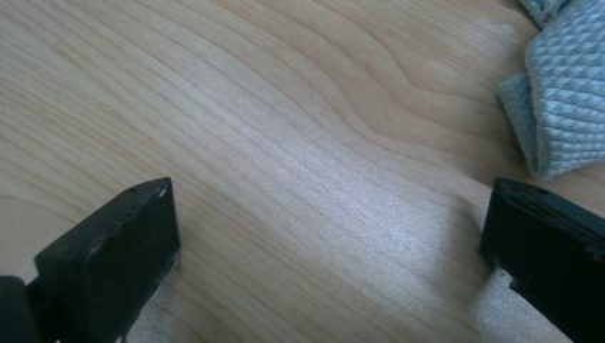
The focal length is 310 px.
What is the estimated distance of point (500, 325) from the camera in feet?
0.287

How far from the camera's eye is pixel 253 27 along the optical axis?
12.4cm

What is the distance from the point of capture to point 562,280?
62 millimetres

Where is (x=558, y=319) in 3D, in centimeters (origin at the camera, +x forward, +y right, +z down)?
(6.4, 5.3, 3.1)

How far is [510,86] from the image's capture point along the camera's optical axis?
0.106 metres

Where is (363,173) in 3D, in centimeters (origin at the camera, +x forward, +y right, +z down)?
(10.3, 2.0, 0.1)

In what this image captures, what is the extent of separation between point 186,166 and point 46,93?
0.063 meters

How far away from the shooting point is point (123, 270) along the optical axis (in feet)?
0.206

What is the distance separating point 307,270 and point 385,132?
5.4 cm

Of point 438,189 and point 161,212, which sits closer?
point 161,212

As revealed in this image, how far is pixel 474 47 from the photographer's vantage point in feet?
0.395

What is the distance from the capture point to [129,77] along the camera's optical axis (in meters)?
0.117

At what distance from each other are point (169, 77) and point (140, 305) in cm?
8.2

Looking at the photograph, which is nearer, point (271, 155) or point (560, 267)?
point (560, 267)

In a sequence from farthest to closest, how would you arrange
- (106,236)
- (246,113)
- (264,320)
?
(246,113) → (264,320) → (106,236)

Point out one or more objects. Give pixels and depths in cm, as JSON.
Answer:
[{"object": "pale blue cloth", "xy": [564, 93], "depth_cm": 8.3}]

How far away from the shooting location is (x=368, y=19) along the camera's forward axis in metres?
0.125

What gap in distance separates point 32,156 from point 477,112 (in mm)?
157
